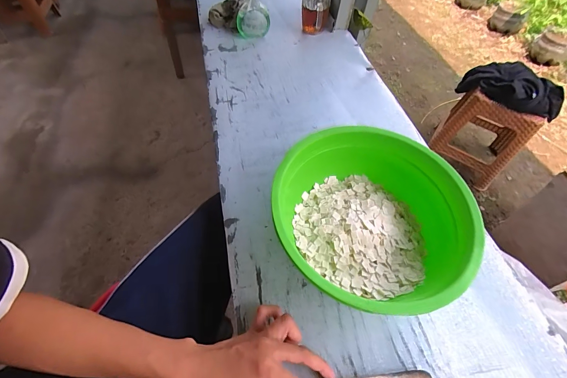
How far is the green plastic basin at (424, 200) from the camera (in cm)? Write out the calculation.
Opposite edges: (272, 220), (483, 220)
Actual size ≈ 29.5 cm
Size in the image = 483 - 272 = 211 px
Focal length ≈ 300 px
Distance from the camera = focal length × actual size / size in the image = 300 × 29.5 / 211 = 41.9 cm
